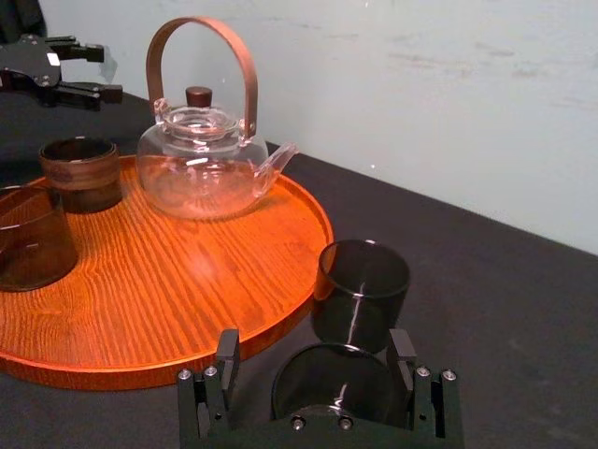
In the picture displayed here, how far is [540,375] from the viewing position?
26.4 cm

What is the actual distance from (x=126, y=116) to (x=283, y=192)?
38.2 cm

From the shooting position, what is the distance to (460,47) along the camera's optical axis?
0.41 m

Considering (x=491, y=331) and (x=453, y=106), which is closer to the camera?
(x=491, y=331)

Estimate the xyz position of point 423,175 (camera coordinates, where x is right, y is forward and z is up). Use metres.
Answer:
(0.166, 0.498, 0.074)

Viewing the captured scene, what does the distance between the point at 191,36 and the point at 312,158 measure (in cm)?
30.6

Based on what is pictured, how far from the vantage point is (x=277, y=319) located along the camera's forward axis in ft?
0.86

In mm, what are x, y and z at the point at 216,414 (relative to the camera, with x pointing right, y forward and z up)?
(-32, 140, -71)

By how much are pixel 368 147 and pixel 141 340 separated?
0.39m

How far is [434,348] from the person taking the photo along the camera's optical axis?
0.904ft

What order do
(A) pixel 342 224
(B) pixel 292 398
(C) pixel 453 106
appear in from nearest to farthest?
(B) pixel 292 398 < (A) pixel 342 224 < (C) pixel 453 106

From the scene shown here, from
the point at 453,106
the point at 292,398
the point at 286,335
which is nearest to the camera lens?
the point at 292,398

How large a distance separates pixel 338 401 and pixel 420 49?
1.330ft

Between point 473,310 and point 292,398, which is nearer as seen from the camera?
point 292,398

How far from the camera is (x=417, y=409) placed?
141 millimetres

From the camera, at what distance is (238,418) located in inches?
8.57

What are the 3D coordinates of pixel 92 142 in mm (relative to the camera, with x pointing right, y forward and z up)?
(-227, 396, 95)

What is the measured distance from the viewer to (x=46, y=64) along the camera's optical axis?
1.192 ft

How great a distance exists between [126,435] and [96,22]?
82.9 cm

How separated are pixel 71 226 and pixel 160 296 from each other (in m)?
0.14

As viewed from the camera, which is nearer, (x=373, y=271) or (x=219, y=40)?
(x=373, y=271)

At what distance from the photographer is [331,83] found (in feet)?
1.70

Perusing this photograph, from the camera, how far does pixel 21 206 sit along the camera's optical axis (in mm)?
305
